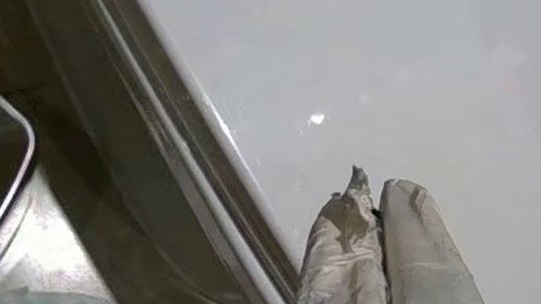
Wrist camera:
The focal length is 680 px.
1. If I'm looking through this camera, how far away is point (x=240, y=172)? [millimetres] A rough figure will do.
336
2. I'm trying to tell which is farther from the camera, point (x=77, y=154) or point (x=438, y=71).
point (x=77, y=154)
3. What's the depth to point (x=80, y=249)? [millimetres] A rough figure will do.
750
4. Report the point-to-point distance between point (x=491, y=52) and point (x=240, y=172). [millimetres] A rough figure will do.
171
5. Distance from camera to point (x=77, y=263) minus distance to point (x=213, y=86): what is it? [millimetres] A rough figure will do.
406
6. How much distance separates the camera from point (x=491, y=52)? [millimetres] A rough figure will do.
397
